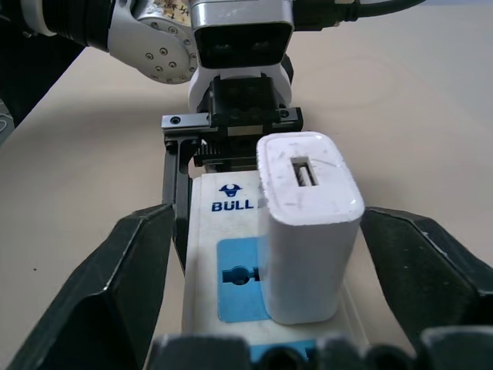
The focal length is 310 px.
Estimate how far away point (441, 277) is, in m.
0.065
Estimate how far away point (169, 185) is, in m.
0.154
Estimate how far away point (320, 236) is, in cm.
7.8
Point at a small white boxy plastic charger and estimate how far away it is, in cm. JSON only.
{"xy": [310, 206], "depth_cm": 8.0}
